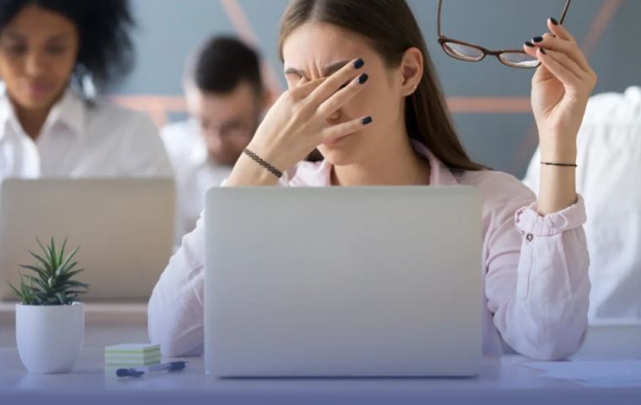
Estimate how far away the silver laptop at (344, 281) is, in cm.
195.5
